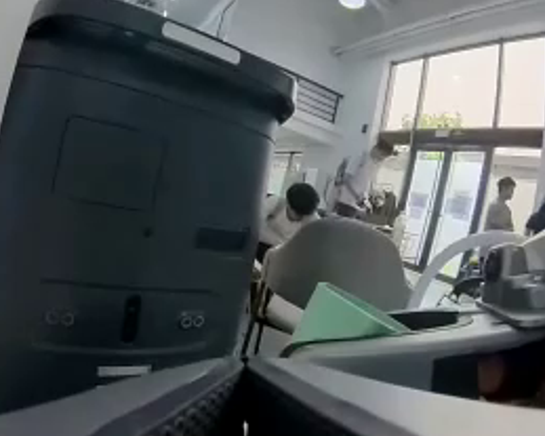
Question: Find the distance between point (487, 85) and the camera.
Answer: That's 457.1 centimeters.

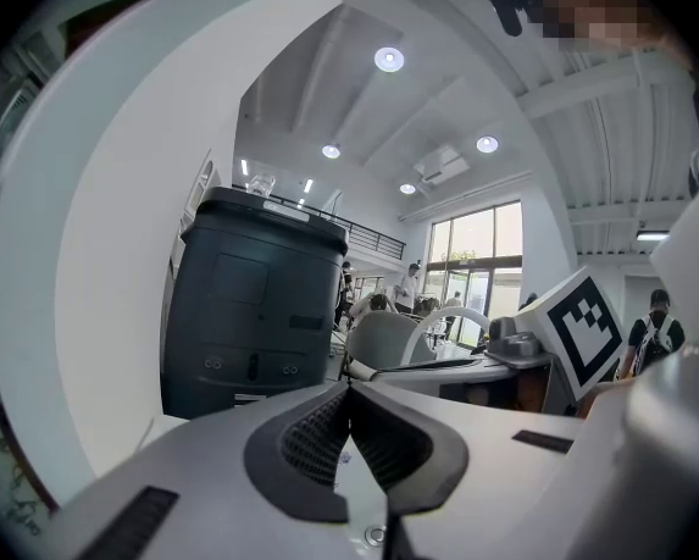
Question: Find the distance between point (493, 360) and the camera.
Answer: That's 11.3 centimeters.

